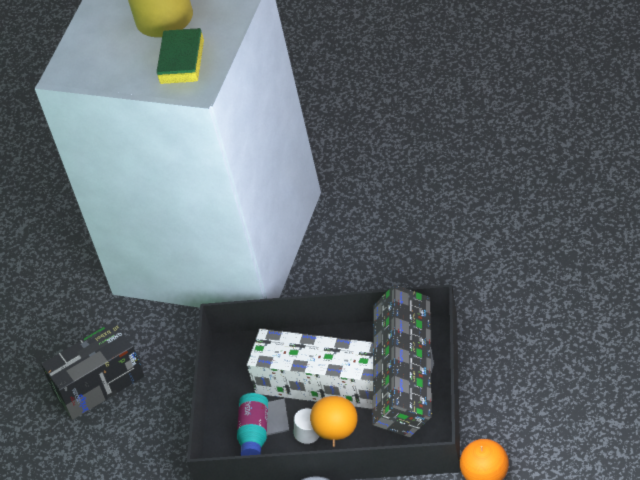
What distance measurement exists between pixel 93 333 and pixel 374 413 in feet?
1.619

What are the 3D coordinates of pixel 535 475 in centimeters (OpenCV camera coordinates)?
(31.7, 34.7, 289.3)

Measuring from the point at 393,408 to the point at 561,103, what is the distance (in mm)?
769

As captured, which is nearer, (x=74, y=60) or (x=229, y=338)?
(x=74, y=60)

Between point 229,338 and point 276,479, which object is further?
point 229,338

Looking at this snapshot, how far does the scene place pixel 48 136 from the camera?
3519 mm

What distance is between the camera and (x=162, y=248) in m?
3.106

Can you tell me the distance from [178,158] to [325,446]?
0.491 metres

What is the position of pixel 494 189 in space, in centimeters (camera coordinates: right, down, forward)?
(29.0, -8.4, 326.9)

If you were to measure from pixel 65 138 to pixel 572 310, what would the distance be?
832mm

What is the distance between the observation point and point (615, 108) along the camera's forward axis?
334.4 centimetres

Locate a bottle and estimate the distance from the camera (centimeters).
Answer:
(252, 423), 297.3 centimeters

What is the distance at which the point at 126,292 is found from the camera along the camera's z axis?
3.235 metres

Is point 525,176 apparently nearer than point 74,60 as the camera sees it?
No

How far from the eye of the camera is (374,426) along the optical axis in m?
2.992

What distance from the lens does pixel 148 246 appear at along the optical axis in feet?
10.214

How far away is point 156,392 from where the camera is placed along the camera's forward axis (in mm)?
3105

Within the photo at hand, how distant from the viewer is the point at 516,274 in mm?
3144
